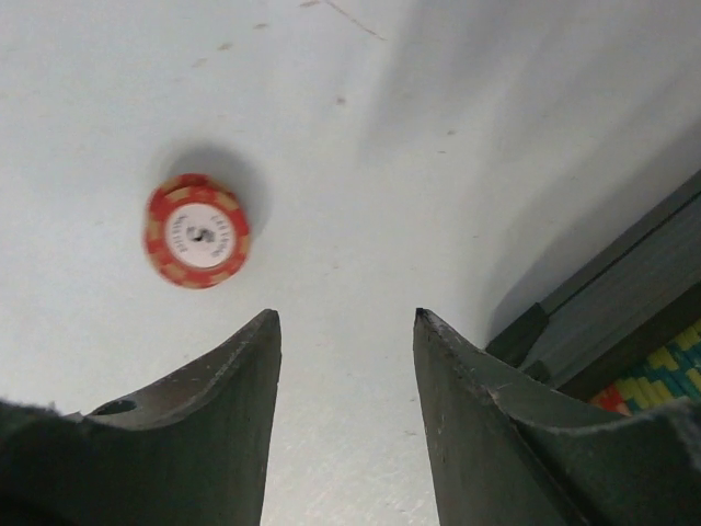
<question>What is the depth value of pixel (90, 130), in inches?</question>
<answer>Close to 7.2 in.</answer>
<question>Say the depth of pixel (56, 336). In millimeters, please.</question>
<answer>Roughly 216 mm.</answer>
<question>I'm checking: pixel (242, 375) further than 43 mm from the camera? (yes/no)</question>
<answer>Yes</answer>
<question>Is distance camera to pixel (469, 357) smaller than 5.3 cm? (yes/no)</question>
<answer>No</answer>
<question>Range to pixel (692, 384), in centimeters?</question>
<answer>About 14.5 cm.</answer>
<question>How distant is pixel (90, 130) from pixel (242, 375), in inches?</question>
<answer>My estimate is 5.6 in.</answer>
